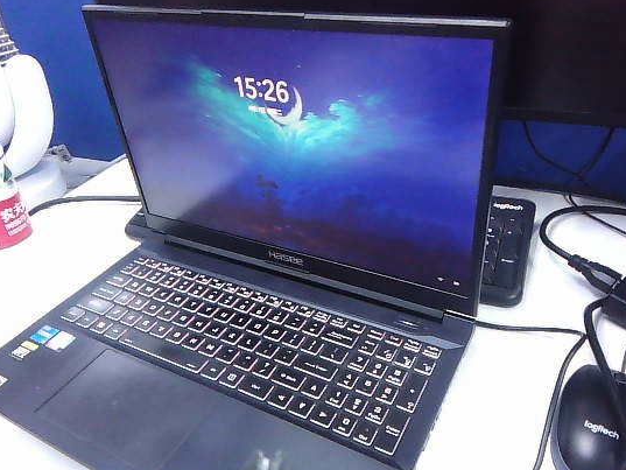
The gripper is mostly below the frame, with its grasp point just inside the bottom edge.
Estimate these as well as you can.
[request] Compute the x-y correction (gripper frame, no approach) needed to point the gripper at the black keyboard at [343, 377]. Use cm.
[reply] Shift 2.3 centimeters to the right and 21.1 centimeters down.
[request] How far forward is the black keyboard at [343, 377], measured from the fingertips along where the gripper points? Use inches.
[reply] 9.3 inches forward.
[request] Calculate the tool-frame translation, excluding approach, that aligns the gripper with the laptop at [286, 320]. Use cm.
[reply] Aligning the claw with the laptop at [286, 320] in the gripper's frame takes 2.5 centimeters to the left and 21.1 centimeters down.
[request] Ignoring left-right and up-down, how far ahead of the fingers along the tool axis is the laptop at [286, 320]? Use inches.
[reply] Approximately 11.9 inches.
